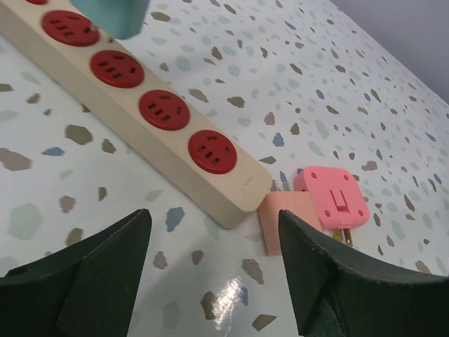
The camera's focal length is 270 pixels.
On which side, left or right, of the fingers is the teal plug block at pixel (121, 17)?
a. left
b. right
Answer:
a
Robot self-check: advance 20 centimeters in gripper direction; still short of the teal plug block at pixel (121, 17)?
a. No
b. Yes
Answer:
a
